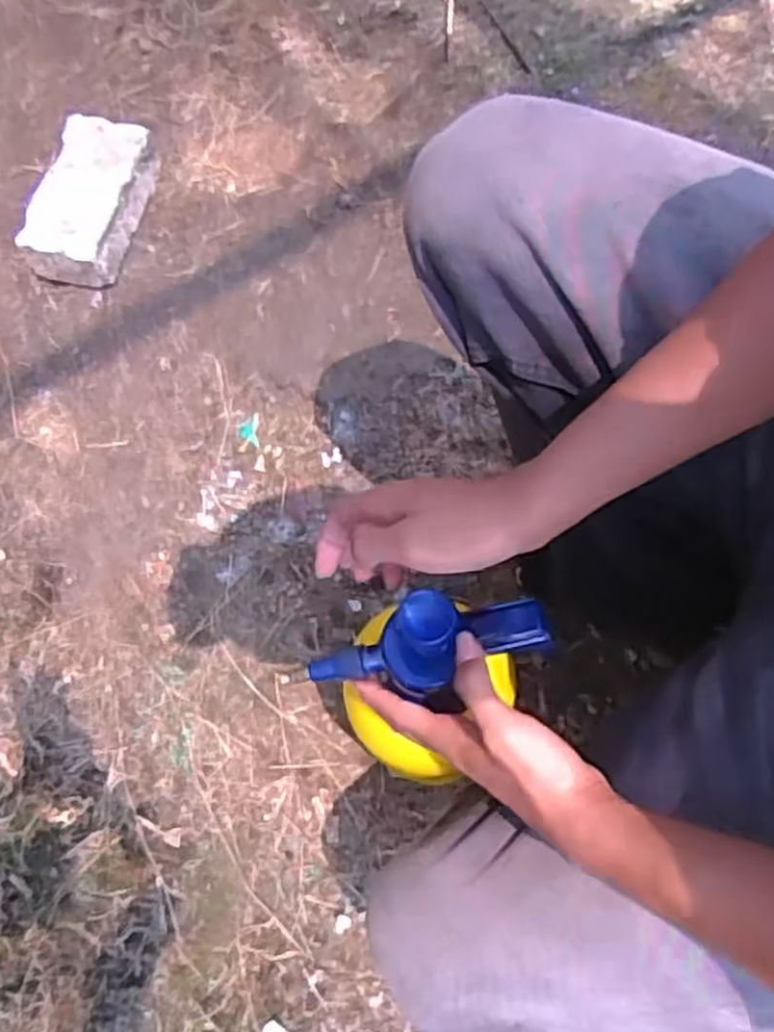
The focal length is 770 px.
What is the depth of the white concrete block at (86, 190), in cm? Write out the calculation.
Edge pixels: (122, 122), (55, 283)
Physical size ≈ 21.4 cm
Apparent size = √((122 - 55)² + (283 - 122)²) = 174 px
Distance = focal length × physical size / apparent size = 770 × 21.4 / 174 = 94.7 cm
